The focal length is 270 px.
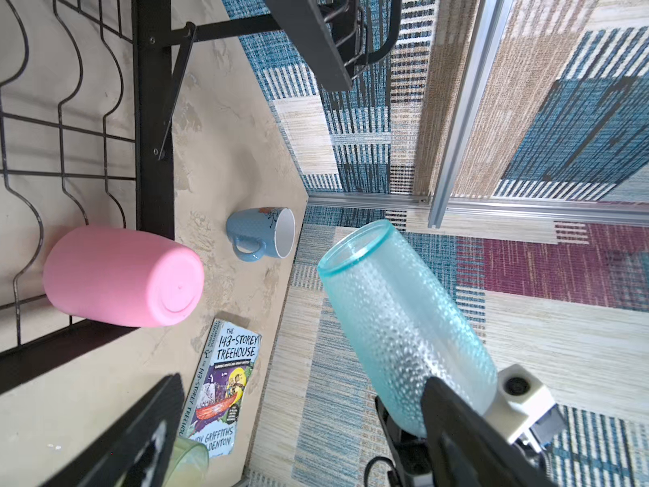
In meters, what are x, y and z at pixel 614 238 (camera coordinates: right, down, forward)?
(0.673, -0.013, 0.690)

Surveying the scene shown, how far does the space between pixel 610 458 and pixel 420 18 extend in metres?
0.794

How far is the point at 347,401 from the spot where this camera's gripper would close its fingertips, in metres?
0.660

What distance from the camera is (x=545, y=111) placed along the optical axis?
50.4cm

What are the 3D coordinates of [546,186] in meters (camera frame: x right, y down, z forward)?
(0.513, -0.124, 0.674)

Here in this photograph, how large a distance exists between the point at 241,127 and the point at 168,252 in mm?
334

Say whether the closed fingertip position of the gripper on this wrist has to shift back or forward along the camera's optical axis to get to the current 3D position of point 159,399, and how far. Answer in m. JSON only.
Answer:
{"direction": "back", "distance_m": 0.018}

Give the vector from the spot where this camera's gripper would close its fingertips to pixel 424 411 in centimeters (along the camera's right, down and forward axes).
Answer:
(4.2, 0.7, 0.4)

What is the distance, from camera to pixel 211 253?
1.413 feet

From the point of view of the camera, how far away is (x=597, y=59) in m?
0.418

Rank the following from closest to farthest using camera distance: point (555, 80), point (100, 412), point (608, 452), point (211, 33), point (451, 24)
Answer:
point (211, 33) < point (100, 412) < point (451, 24) < point (555, 80) < point (608, 452)

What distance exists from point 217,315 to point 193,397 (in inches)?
4.66

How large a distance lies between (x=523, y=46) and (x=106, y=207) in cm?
58.8

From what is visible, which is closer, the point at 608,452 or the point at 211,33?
the point at 211,33

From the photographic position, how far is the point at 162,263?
0.644 feet

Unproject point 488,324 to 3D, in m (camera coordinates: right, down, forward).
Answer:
(0.379, 0.178, 0.673)

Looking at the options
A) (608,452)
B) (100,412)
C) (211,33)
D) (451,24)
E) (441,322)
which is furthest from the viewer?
(608,452)

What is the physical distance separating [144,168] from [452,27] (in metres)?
0.468

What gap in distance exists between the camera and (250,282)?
0.556 meters

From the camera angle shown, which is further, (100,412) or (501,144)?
(501,144)

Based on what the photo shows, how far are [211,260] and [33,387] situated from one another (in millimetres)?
241

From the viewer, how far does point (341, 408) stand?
67.1 centimetres

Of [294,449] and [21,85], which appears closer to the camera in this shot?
[21,85]

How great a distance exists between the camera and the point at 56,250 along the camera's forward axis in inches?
7.82

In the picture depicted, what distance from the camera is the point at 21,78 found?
0.185m

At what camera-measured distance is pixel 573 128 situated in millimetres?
523

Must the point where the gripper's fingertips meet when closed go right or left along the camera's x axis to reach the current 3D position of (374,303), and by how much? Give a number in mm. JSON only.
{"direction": "right", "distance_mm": 37}
